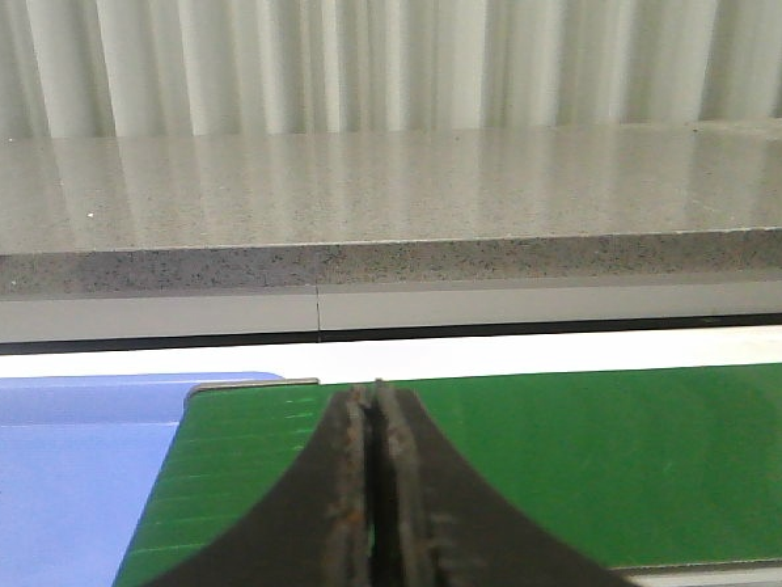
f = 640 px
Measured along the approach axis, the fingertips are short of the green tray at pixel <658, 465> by 15.7 centimeters.
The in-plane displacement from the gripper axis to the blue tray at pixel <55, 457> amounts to 19.1 centimeters to the left and 16.9 centimeters down.
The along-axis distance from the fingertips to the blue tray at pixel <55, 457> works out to 24.9 centimeters.
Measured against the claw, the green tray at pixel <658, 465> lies right.
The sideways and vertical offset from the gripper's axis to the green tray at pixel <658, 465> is 13.8 centimeters to the right and 11.2 centimeters down.
